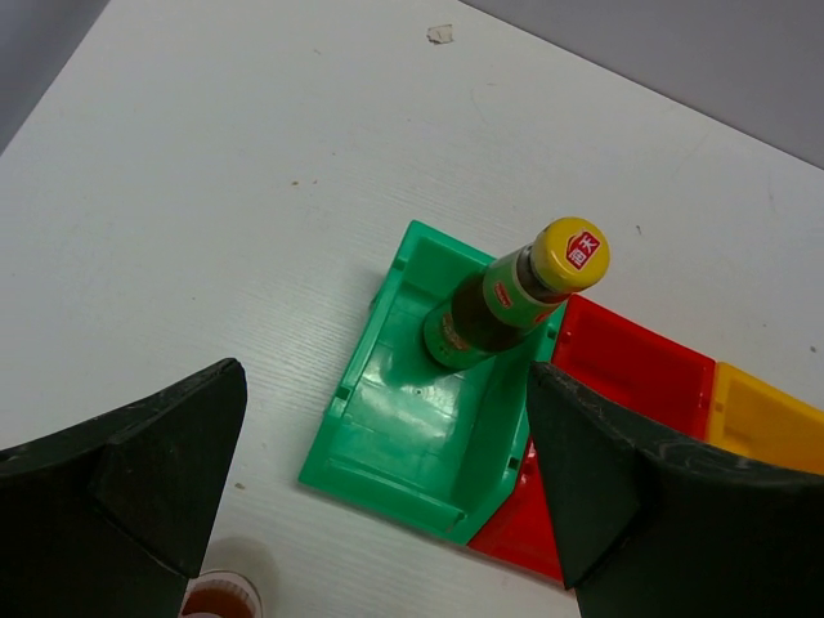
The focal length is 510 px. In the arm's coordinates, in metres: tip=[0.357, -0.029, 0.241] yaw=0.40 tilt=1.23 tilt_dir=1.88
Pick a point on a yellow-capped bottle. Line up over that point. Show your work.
Yellow-capped bottle: at (502, 301)
Spot straight below the gripper: (326, 427)
Gap right in the picture ≈ 0.079 m
Gap up in the picture ≈ 0.059 m
Picture right, in the arm's axes = (cos(yaw), sin(yaw)) = (cos(0.40), sin(0.40)) = (0.921, 0.389)
Picture up, in the arm's axes = (-sin(yaw), cos(yaw)) = (-0.389, 0.921)
Move = gap right * picture right + gap up * picture up = 0.079 * (0.921, 0.389) + 0.059 * (-0.389, 0.921) = (0.050, 0.085) m
Goal = tip + move = (0.357, -0.029) + (0.050, 0.085) = (0.407, 0.056) m
Distance to move = sqrt(0.050^2 + 0.085^2) = 0.099 m
Lined up already (within 0.02 m)? 0.099 >= 0.02, so no
